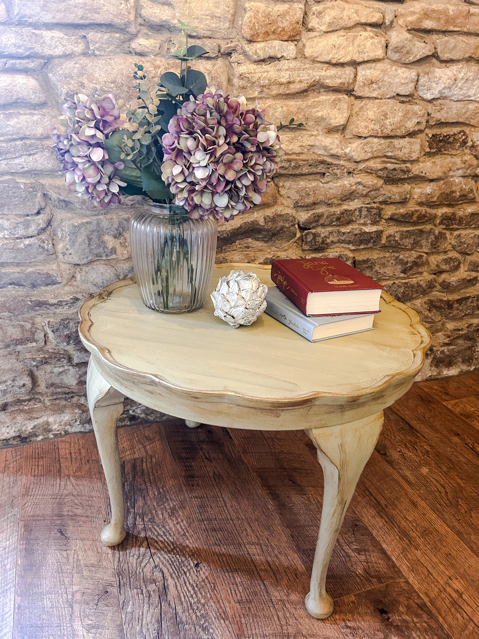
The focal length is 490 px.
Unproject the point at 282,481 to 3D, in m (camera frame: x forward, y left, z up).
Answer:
(1.57, -0.14, -0.52)

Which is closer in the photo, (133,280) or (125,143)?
(125,143)

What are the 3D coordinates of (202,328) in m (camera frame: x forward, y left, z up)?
(1.17, 0.09, -0.02)

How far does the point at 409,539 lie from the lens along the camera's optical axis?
1.38 m

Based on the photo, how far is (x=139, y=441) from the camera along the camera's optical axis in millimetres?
1696

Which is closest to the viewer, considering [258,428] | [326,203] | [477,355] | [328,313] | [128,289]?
[258,428]

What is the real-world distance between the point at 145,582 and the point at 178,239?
855mm

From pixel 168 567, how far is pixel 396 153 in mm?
1528

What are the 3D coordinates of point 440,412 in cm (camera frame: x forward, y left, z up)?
(197, -82, -38)

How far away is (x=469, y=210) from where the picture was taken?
1960mm

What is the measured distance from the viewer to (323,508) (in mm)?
1078

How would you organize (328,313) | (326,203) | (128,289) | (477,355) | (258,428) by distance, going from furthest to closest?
(477,355), (326,203), (128,289), (328,313), (258,428)

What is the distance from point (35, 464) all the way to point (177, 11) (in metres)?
1.43

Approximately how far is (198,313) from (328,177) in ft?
2.57

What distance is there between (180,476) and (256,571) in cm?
40

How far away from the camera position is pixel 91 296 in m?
1.59

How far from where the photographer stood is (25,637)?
107cm

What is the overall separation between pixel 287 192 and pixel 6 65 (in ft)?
2.95

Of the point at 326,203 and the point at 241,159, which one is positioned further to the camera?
the point at 326,203

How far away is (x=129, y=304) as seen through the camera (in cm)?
128

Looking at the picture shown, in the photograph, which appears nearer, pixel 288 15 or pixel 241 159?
pixel 241 159

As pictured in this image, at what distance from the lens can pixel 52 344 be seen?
159 cm

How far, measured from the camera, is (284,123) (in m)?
1.57
